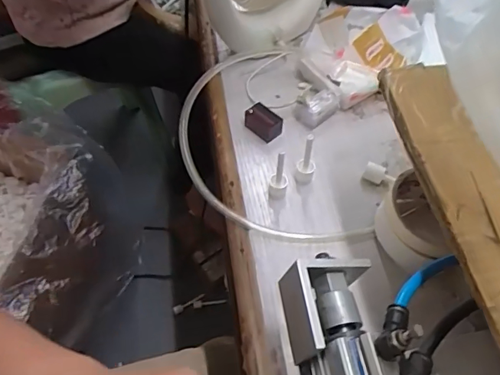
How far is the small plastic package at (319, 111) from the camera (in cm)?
50.0
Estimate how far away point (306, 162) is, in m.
0.42
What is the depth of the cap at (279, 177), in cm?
42.2
